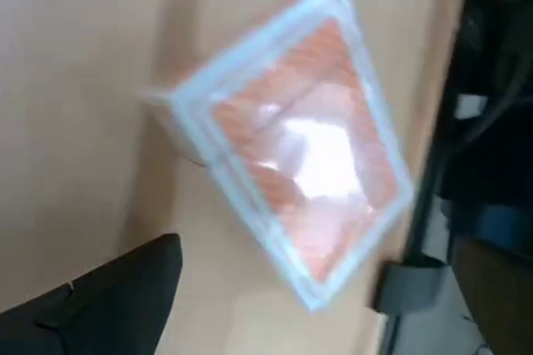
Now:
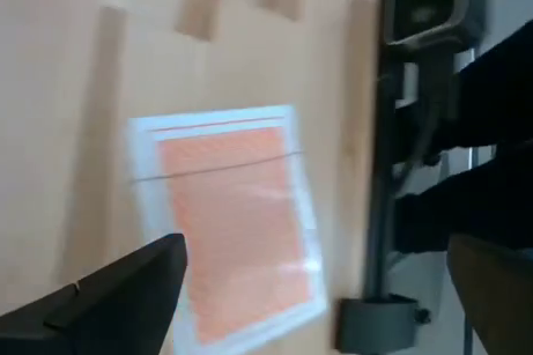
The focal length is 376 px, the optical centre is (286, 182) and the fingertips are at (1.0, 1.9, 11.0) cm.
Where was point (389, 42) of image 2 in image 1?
out of view
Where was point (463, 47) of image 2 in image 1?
out of view
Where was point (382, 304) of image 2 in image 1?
[417, 268]
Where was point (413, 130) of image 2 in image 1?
[488, 89]
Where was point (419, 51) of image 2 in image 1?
[522, 1]
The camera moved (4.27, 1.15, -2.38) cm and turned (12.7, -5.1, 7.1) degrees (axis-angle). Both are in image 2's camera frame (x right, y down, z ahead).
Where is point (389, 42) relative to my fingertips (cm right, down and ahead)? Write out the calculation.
Match in image 1: out of view, so can't triangulate
Depth ≈ 20.7 cm
Right of the camera = (x - centre x) * depth / focal length = (389 - 286) * 20.7 / 376 = 5.7 cm
Down from the camera = (y - centre y) * depth / focal length = (42 - 182) * 20.7 / 376 = -7.7 cm
From the fingertips = (right, down, depth) - fingertips = (5.7, -7.7, 20.7) - (1.0, 1.9, 11.0) = (4.7, -9.6, 9.7) cm
Between the fingers? no
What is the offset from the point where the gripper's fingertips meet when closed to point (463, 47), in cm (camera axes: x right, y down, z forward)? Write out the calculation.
Match in image 1: out of view, so can't triangulate
Depth ≈ 18.5 cm
Right of the camera = (x - centre x) * depth / focal length = (463 - 286) * 18.5 / 376 = 8.7 cm
Down from the camera = (y - centre y) * depth / focal length = (47 - 182) * 18.5 / 376 = -6.6 cm
From the fingertips = (right, down, depth) - fingertips = (8.7, -6.6, 18.5) - (1.0, 1.9, 11.0) = (7.7, -8.5, 7.5) cm
Between the fingers? no
